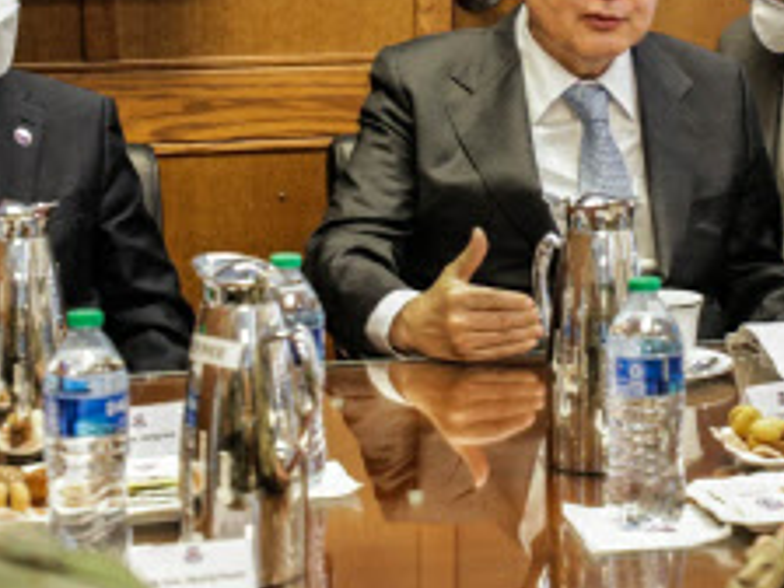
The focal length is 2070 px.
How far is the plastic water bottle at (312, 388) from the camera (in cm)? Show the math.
Opposite edges: (278, 255), (323, 492)
Physical size ≈ 24.7 cm
Size in pixels = √((323 - 278)² + (492 - 255)²) = 241 px
Depth = focal length × physical size / size in pixels = 2070 × 24.7 / 241 = 212.2 cm
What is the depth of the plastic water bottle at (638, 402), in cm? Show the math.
Opposite edges: (645, 274), (643, 531)
Physical size ≈ 24.4 cm
Size in pixels = √((645 - 643)² + (531 - 274)²) = 257 px
Depth = focal length × physical size / size in pixels = 2070 × 24.4 / 257 = 196.5 cm
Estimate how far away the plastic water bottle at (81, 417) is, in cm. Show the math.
Opposite edges: (85, 307), (85, 548)
Physical size ≈ 21.1 cm
Size in pixels = 548 - 307 = 241 px
Depth = focal length × physical size / size in pixels = 2070 × 21.1 / 241 = 181.2 cm
